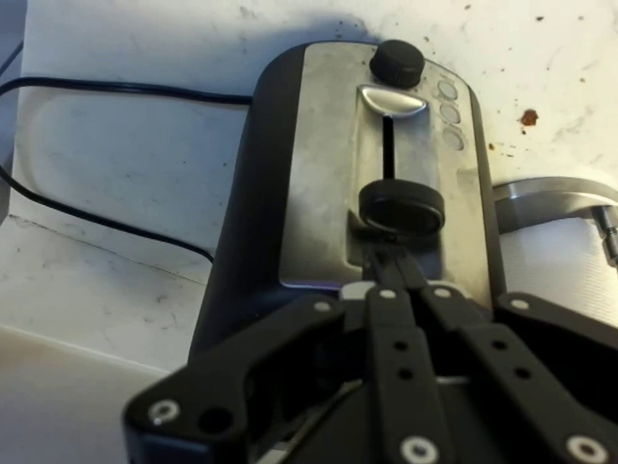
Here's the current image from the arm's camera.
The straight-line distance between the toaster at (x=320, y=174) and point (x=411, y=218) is 44 mm.
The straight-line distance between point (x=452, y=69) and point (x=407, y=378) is 253 mm.
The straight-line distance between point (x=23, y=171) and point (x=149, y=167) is 118 mm.
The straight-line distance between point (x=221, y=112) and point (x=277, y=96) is 102 mm.
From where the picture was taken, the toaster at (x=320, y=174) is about 203 mm away.
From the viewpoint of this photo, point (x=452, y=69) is 292 mm away.
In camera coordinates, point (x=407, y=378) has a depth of 85 mm.
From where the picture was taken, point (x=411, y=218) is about 185 mm away.
